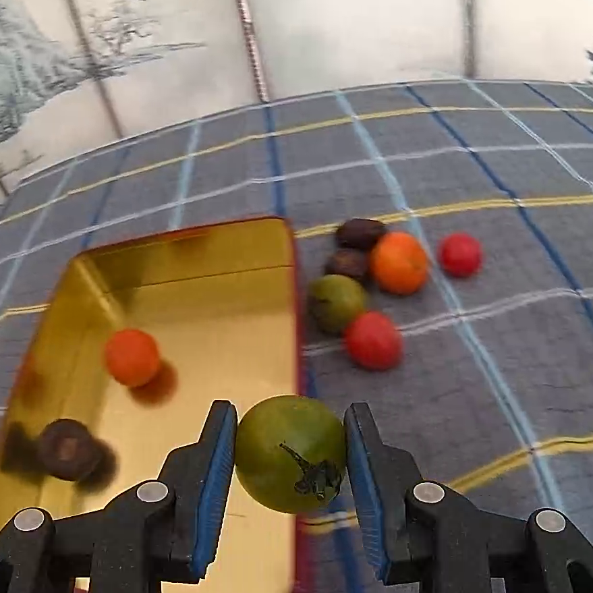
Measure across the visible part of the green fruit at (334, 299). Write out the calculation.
True span ≈ 3.5 cm
Edge pixels: (314, 320), (354, 280)
Span in the image = √((354 - 314)² + (320 - 280)²) = 57 px
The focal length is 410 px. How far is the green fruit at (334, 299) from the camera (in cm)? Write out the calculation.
Depth = focal length × true span / span in the image = 410 × 3.5 / 57 = 25.2 cm
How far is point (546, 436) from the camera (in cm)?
19.0
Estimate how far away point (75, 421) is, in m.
0.225
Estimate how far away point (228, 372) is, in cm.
26.0
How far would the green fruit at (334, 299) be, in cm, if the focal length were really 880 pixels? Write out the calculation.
Depth = focal length × true span / span in the image = 880 × 3.5 / 57 = 54.0 cm
